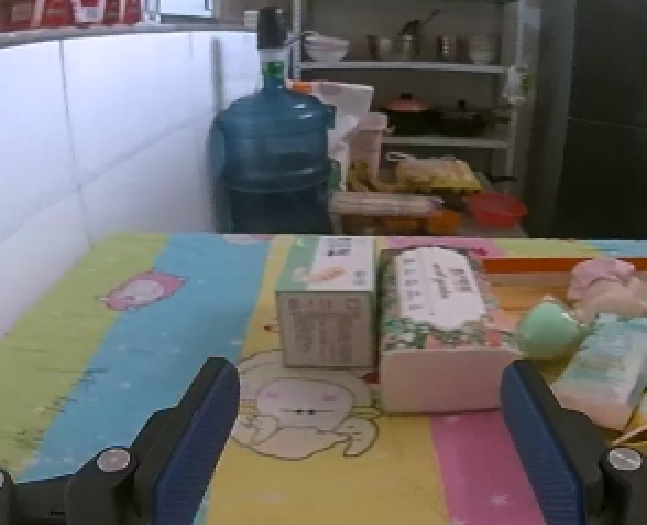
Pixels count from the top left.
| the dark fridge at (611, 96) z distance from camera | 5.2 ft. |
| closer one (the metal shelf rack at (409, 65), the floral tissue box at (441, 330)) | The floral tissue box. |
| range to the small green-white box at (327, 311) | 1.0 ft. |
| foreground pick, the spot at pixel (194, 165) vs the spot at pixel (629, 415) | The spot at pixel (629, 415). |
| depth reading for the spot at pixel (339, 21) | 6.7 ft. |
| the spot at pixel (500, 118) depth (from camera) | 6.3 ft. |
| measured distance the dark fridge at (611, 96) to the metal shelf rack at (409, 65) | 2.9 ft. |
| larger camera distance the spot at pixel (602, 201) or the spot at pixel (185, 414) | The spot at pixel (602, 201). |
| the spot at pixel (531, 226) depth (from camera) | 7.0 ft. |
